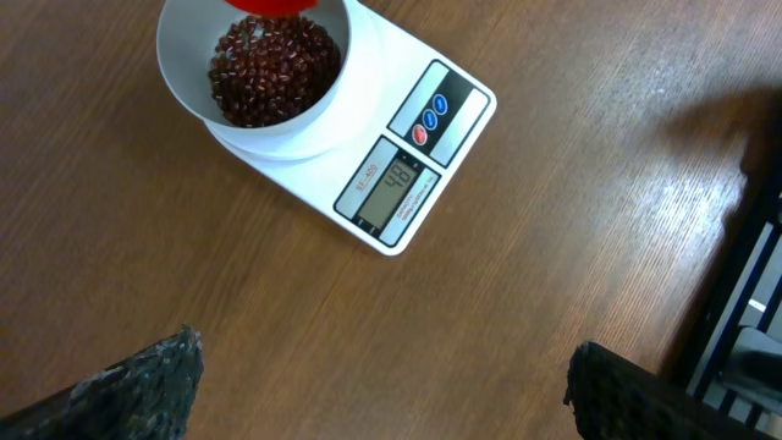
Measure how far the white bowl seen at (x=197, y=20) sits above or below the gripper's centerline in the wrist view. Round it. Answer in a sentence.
Aligning the fingers with the white bowl seen at (x=197, y=20), as seen in the wrist camera, takes a vertical move of 8 cm up.

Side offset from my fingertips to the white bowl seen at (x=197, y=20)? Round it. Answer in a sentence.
The lateral move that lines the hand up with the white bowl seen at (x=197, y=20) is 13 cm left.

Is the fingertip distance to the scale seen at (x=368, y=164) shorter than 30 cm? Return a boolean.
true

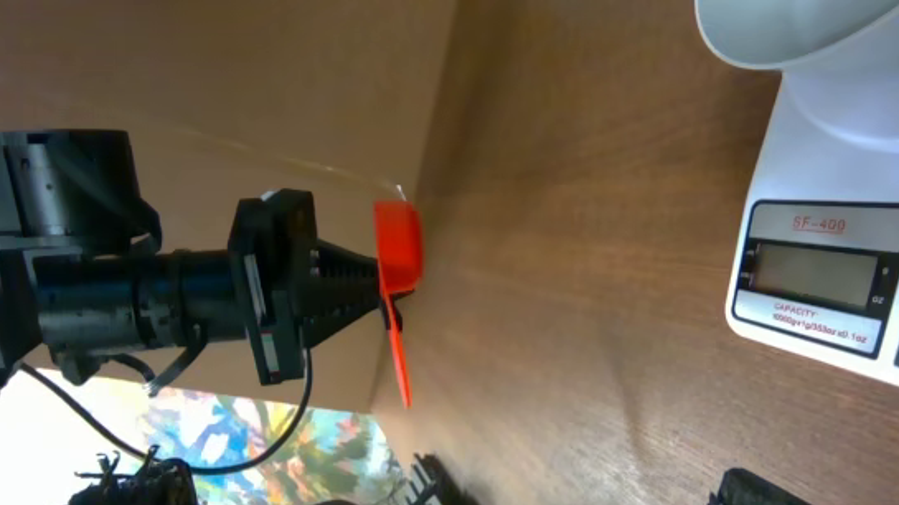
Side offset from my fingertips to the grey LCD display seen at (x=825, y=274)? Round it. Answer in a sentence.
The lateral move that lines the hand up with the grey LCD display seen at (x=825, y=274) is 14 cm right.

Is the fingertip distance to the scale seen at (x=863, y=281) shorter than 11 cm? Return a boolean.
false

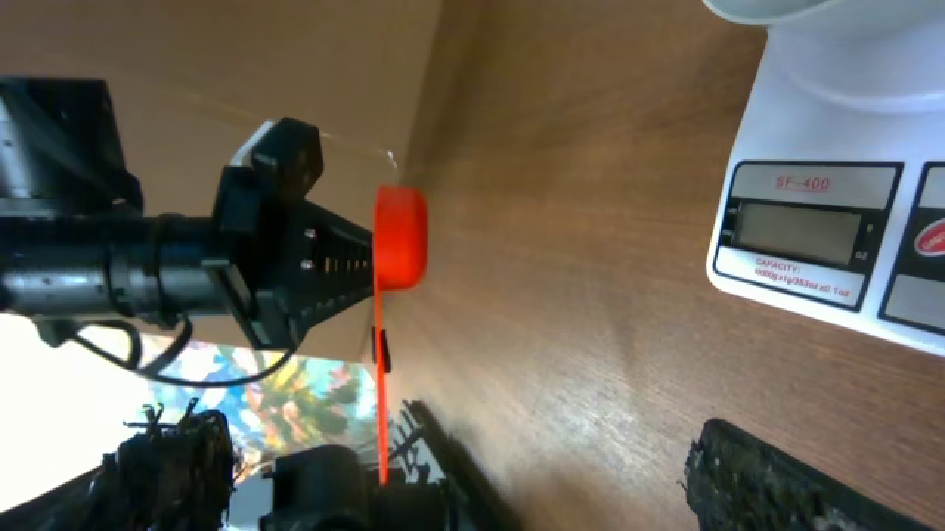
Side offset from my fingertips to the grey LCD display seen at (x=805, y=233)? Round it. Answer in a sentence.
The lateral move that lines the hand up with the grey LCD display seen at (x=805, y=233) is 14 cm right.

